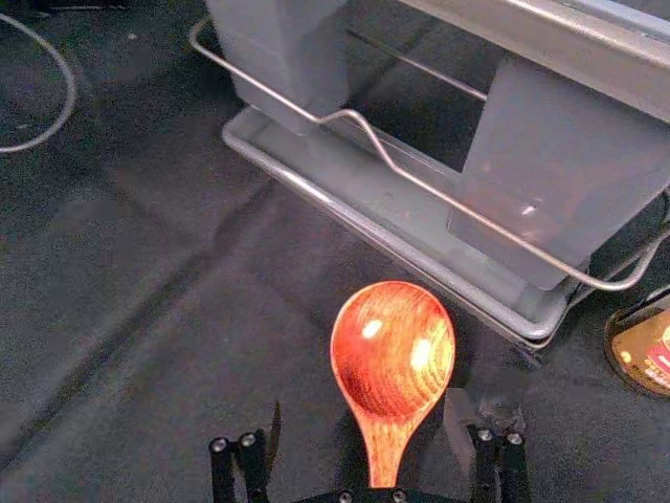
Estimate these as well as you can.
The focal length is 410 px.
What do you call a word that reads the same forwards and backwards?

A palindrome

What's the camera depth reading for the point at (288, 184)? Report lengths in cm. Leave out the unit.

26

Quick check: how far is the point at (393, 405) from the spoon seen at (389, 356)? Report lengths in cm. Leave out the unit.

2

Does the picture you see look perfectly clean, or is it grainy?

Somewhat grainy

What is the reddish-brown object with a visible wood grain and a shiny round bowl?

It is a wooden spoon.

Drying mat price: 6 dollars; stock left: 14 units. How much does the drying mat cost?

The drying mat costs 6 dollars.

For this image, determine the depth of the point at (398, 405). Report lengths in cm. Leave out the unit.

20

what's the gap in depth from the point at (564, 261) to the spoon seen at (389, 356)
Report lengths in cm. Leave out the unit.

4

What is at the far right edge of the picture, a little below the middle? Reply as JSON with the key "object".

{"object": "glass jar with a label"}

